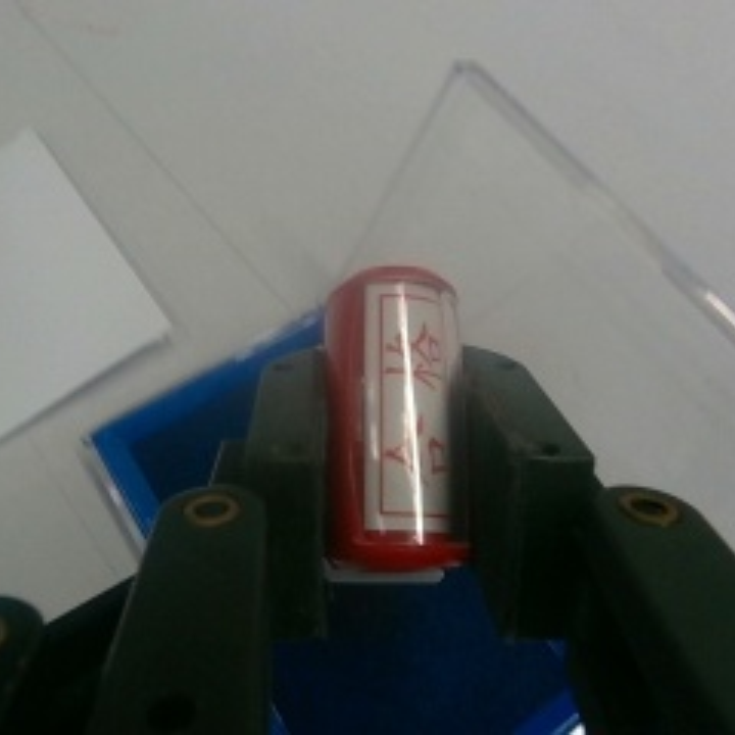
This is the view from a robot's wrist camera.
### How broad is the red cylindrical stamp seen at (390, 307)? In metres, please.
~0.017 metres

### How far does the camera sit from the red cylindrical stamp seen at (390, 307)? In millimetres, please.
~94 millimetres

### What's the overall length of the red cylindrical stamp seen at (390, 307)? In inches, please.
~1.6 inches

